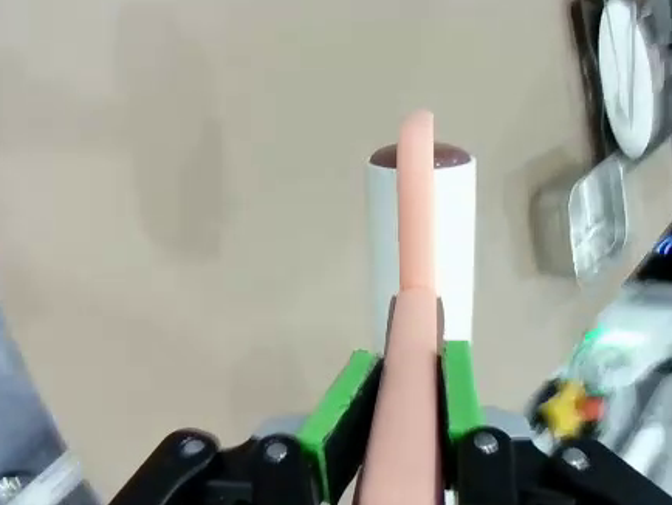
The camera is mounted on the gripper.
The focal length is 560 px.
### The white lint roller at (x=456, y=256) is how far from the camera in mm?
196 mm

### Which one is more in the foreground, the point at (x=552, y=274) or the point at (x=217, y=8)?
The point at (x=217, y=8)

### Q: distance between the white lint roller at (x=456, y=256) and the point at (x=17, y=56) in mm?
254 mm

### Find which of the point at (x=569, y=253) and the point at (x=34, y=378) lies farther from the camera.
The point at (x=569, y=253)

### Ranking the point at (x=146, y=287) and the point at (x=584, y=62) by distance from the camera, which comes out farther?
The point at (x=584, y=62)

